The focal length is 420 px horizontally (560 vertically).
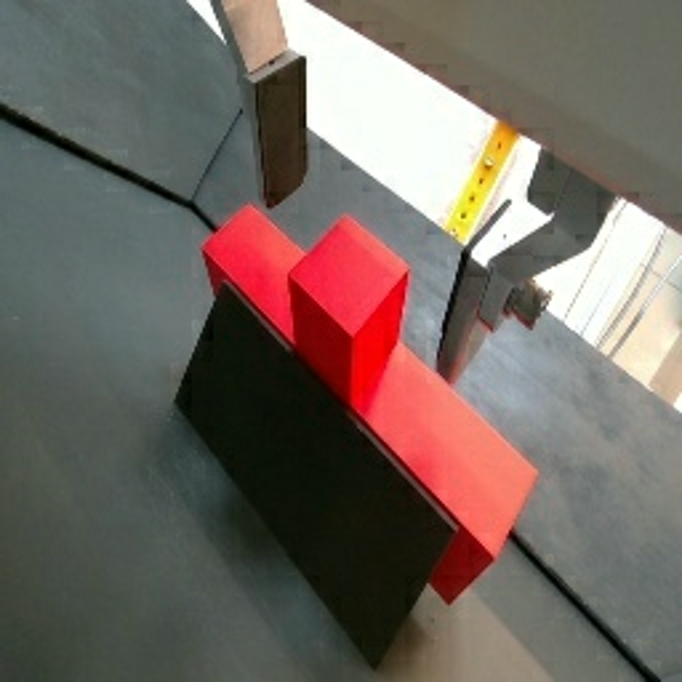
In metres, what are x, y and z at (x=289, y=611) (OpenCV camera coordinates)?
(-0.015, 0.068, 0.141)

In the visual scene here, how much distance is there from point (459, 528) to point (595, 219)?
8.8 centimetres

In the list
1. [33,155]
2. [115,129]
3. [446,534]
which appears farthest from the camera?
[115,129]

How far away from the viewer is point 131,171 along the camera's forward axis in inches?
16.72

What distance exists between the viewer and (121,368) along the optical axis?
0.599ft

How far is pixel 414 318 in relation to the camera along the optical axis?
435 mm

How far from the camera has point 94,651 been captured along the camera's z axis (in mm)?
95

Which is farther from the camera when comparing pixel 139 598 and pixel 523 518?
pixel 523 518

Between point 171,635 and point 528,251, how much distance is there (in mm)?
116

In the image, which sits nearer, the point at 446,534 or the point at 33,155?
the point at 446,534

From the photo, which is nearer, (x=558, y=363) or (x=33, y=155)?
(x=33, y=155)

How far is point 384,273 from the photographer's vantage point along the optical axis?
0.142 metres

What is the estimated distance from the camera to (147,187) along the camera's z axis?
1.480 feet

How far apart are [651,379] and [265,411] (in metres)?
3.001

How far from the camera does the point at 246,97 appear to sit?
138 mm

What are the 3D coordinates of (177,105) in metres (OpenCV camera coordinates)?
(-0.183, -0.210, 0.486)

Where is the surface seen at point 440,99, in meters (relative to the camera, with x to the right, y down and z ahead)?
(0.153, -0.260, 0.588)

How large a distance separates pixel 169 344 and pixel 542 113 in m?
0.206

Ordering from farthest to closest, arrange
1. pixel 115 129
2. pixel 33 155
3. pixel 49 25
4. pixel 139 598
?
pixel 115 129 > pixel 49 25 > pixel 33 155 > pixel 139 598

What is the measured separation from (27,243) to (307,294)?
0.167 meters

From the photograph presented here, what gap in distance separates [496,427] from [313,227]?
0.858 ft

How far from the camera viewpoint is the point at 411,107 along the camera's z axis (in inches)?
23.92

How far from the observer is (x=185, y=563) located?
0.129 metres
